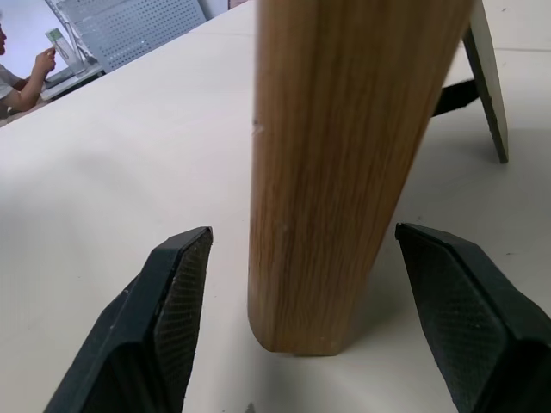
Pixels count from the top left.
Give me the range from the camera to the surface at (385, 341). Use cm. 10.2
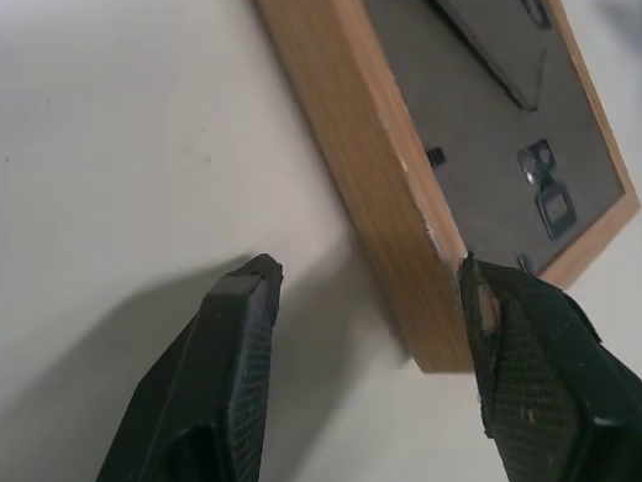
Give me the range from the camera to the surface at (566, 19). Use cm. 17.4
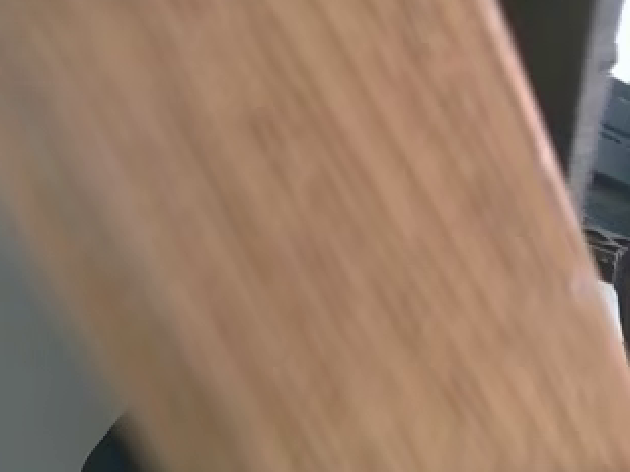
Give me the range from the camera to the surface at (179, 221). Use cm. 5.3
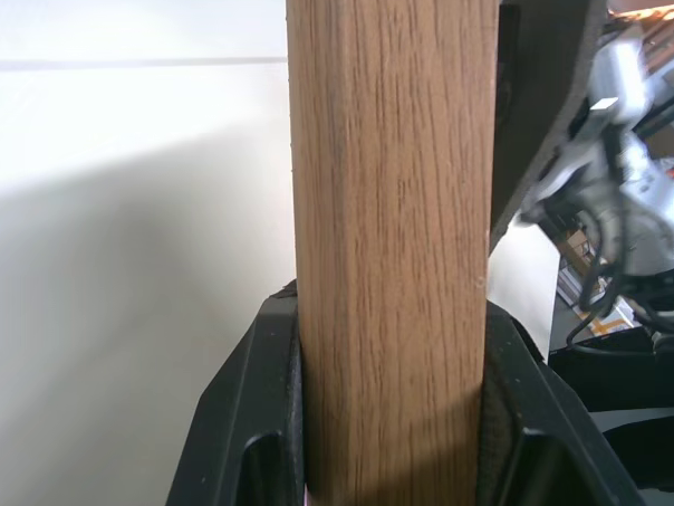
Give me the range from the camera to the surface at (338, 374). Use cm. 6.3
